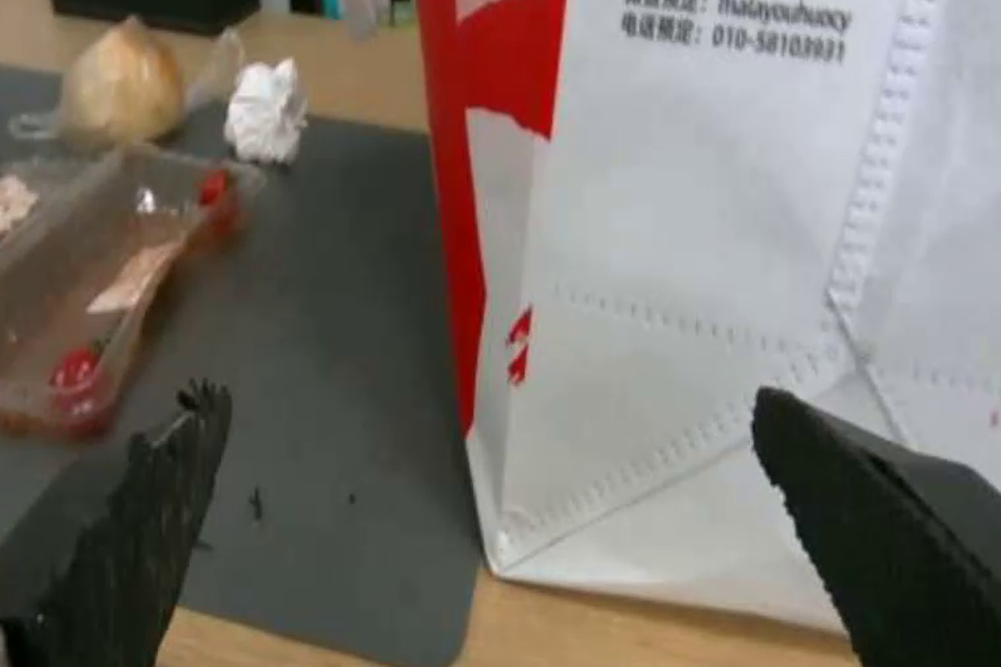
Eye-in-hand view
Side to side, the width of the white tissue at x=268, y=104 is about 6 cm.
